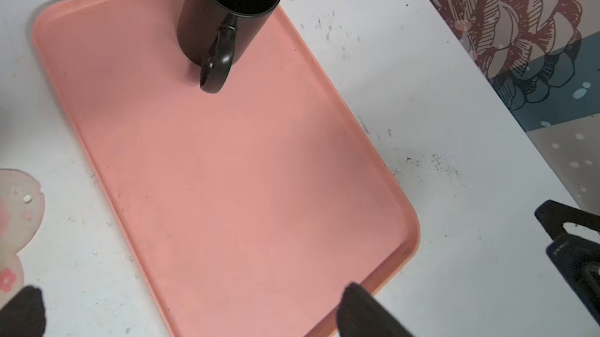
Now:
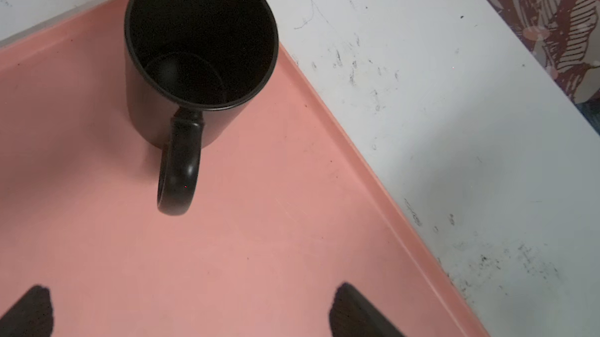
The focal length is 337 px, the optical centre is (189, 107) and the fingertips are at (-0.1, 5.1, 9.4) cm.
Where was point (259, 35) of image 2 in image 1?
out of view
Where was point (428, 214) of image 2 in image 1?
[373, 127]
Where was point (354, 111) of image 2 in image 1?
[328, 57]
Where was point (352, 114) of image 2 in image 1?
[327, 59]
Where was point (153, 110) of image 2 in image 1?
[207, 25]
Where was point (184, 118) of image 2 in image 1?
[226, 24]
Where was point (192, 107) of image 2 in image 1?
[233, 14]
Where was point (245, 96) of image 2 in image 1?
[263, 12]
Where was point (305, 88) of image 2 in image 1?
[296, 38]
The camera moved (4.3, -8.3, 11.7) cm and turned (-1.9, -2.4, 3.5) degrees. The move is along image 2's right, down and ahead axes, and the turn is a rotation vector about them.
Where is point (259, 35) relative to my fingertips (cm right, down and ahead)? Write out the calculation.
Match in image 1: out of view, so can't triangulate
Depth by eye ≈ 18.8 cm
Right of the camera ≈ 3.9 cm
Down from the camera ≈ -3.7 cm
From the fingertips = (right, down, depth) - fingertips = (3.9, -3.7, 18.8) - (-0.1, 5.1, 9.4) = (4.0, -8.8, 9.4) cm
Is that point where the fingertips would close? no
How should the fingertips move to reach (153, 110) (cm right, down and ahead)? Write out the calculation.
Match in image 1: (207, 25)
Lens distortion: small, but non-square pixels can throw off triangulation
Depth by eye ≈ 18.0 cm
Right of the camera = (x - centre x) · depth / focal length = (153 - 189) · 18.0 / 337 = -1.9 cm
Down from the camera = (y - centre y) · depth / focal length = (110 - 107) · 18.0 / 337 = 0.2 cm
From the fingertips = (right, down, depth) - fingertips = (-1.9, 0.2, 18.0) - (-0.1, 5.1, 9.4) = (-1.8, -4.9, 8.6) cm
Is that point where the fingertips would close? no
